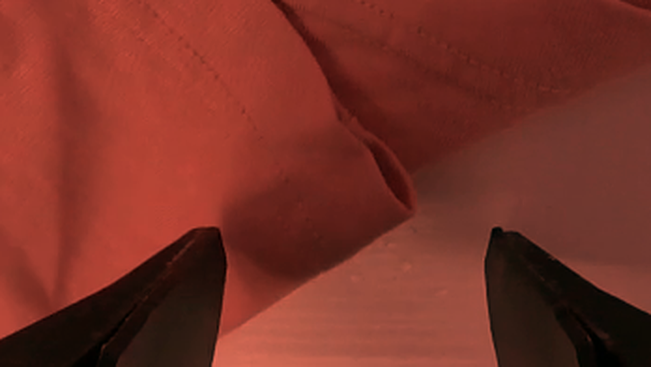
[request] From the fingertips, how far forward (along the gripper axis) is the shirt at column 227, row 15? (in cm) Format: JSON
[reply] {"value_cm": 2.5}
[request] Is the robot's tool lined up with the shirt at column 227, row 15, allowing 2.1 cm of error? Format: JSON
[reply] {"value": false}
